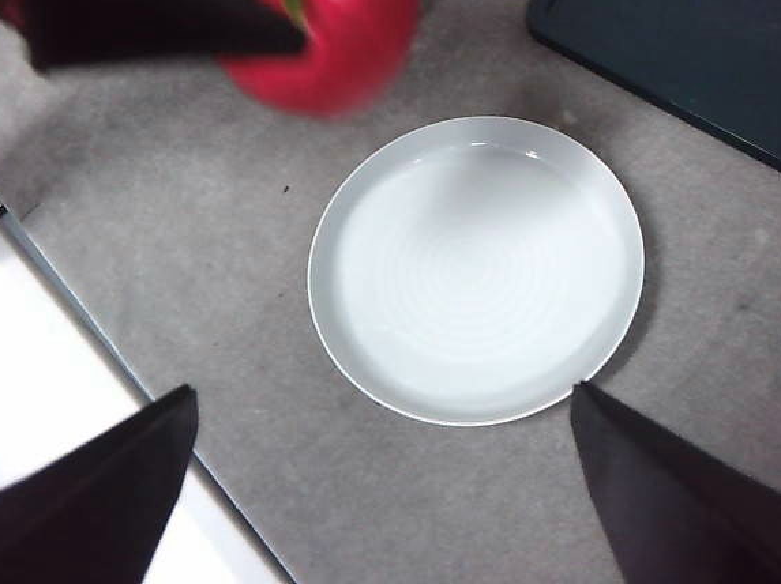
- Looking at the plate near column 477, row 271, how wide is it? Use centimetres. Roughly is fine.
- 18 cm.
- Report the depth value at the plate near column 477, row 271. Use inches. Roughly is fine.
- 14 in.
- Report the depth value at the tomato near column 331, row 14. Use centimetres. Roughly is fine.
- 19 cm.
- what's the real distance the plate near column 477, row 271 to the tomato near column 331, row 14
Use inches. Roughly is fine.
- 8 in.
